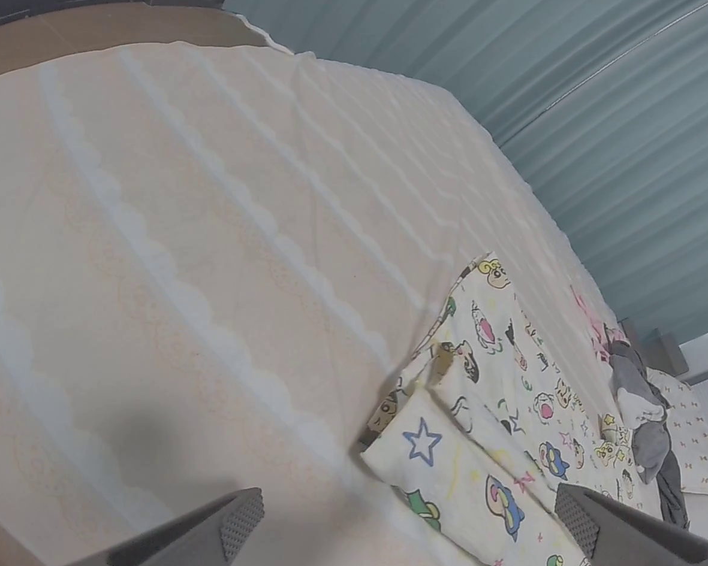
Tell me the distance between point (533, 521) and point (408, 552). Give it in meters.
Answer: The straight-line distance between point (533, 521) and point (408, 552) is 0.121 meters.
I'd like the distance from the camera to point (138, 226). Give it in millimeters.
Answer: Along the camera's viewing axis, point (138, 226) is 154 millimeters out.
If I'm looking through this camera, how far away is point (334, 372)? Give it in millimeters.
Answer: From the viewpoint of this photo, point (334, 372) is 175 millimeters away.
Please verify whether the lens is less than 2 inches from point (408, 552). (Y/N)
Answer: N
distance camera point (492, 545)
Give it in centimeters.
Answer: The estimated depth of point (492, 545) from the camera is 13.1 centimeters.
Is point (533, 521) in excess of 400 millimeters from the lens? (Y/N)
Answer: N
